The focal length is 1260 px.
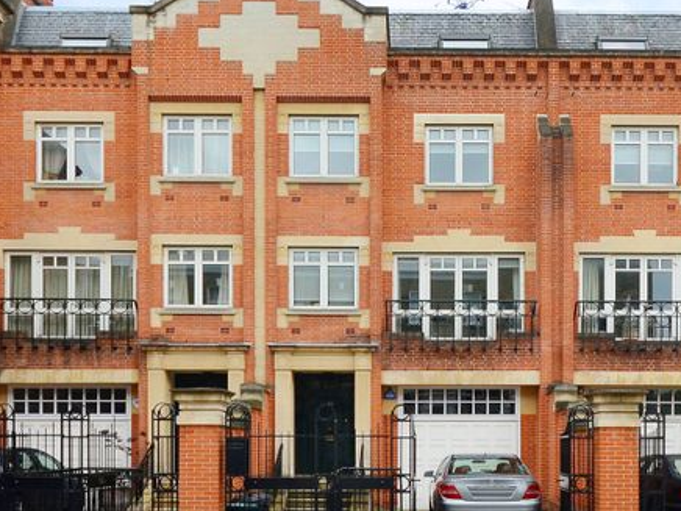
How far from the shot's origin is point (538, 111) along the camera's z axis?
27094mm

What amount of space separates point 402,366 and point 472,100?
19.5 feet

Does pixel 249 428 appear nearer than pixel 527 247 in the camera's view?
Yes

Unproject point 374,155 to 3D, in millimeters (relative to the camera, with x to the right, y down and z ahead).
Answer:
(708, -2109, 26499)

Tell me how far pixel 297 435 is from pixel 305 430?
2694 millimetres

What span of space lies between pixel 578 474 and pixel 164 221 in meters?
11.2

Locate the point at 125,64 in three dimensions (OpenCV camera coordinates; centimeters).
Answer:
(-460, -409, 2711)

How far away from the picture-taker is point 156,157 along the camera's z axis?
87.9 ft

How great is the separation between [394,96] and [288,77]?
2366 mm

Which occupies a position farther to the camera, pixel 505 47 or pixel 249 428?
pixel 505 47

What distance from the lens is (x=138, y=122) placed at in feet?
87.7

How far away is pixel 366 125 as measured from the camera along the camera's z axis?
2662 centimetres

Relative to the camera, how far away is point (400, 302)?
2685 centimetres

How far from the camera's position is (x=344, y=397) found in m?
27.3

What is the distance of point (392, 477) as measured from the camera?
62.2 ft

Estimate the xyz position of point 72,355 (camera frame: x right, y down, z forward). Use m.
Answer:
(-5.60, 2.09, 26.68)

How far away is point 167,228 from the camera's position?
2675cm

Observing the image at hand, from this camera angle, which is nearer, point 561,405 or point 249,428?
point 249,428

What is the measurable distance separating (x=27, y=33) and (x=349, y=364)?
37.1ft

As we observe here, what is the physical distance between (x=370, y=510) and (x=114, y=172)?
403 inches

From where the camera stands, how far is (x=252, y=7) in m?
26.7
